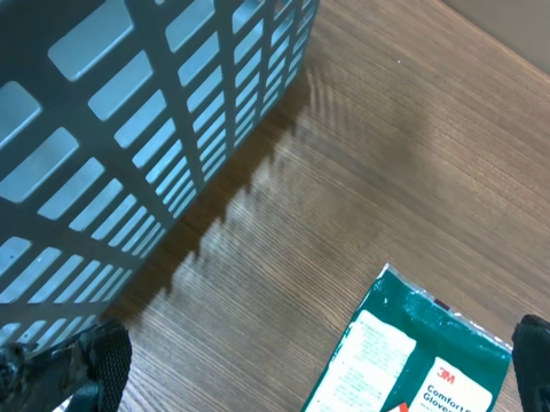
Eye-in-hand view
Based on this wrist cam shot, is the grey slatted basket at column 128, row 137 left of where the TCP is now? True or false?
True.
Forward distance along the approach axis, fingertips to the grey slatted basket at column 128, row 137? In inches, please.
3.0 inches or so.
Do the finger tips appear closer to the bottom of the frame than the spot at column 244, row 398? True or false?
False.
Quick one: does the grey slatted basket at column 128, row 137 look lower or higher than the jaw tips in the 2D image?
The grey slatted basket at column 128, row 137 is higher in the 2D image.
